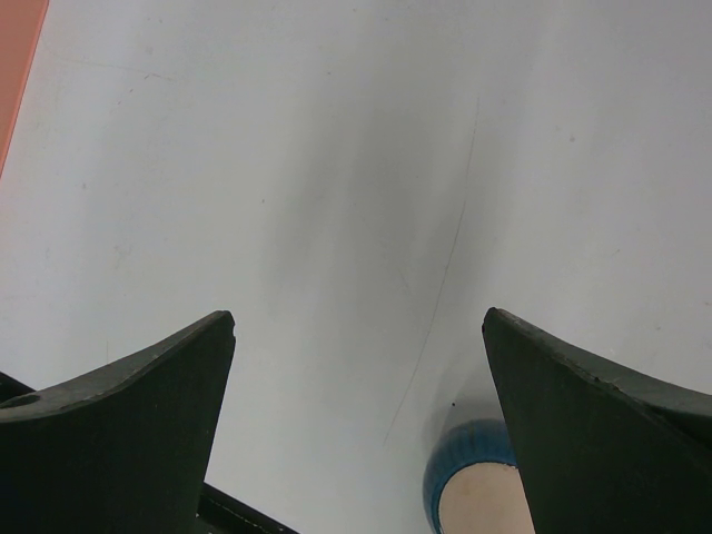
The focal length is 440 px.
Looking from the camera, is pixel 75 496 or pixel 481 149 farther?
pixel 481 149

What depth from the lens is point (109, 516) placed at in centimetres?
7.9

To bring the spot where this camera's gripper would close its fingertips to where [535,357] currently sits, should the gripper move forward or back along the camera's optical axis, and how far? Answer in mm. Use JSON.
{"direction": "back", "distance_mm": 44}

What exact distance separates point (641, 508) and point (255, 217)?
1.056 ft

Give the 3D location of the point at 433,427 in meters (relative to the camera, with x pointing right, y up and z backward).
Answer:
(0.052, -0.114, -0.314)

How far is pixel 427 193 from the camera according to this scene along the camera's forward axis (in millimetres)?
320

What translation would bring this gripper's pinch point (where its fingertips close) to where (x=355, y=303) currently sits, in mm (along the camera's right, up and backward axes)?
(-3, -8, -181)

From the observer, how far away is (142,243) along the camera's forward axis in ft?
1.24

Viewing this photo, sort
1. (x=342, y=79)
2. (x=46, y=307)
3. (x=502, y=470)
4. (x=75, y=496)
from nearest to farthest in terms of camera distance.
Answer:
1. (x=75, y=496)
2. (x=502, y=470)
3. (x=342, y=79)
4. (x=46, y=307)

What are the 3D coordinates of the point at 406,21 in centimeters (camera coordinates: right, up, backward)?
(3.5, 18.9, -32.8)

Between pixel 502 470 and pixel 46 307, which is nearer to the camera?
pixel 502 470

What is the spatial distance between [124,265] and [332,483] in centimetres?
25.6

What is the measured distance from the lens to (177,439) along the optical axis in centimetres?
10.4

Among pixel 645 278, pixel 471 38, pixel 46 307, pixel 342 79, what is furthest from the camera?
pixel 46 307

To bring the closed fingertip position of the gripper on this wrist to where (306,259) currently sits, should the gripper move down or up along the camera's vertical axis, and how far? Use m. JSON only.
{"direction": "up", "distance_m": 0.025}

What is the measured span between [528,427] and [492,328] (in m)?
0.04

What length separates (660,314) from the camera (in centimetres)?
28.1

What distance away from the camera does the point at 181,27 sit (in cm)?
37.5

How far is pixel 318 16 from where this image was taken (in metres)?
0.34

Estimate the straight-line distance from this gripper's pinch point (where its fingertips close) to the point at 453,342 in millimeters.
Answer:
180

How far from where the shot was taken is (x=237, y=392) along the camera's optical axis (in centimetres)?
35.3

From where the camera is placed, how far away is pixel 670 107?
0.28 metres

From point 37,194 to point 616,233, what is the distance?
495 mm

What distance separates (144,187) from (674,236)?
410mm

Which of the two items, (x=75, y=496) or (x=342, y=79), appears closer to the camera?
(x=75, y=496)

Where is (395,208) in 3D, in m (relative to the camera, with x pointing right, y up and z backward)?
(0.026, 0.046, -0.325)

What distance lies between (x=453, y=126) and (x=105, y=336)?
0.34 meters
